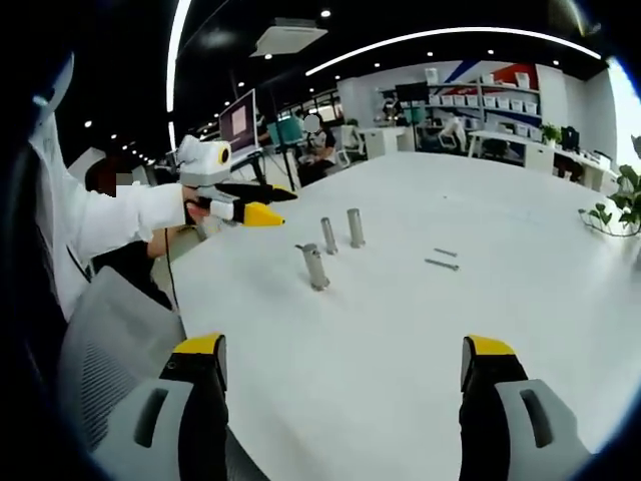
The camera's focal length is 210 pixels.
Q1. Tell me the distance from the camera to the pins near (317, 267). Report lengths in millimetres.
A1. 271 millimeters

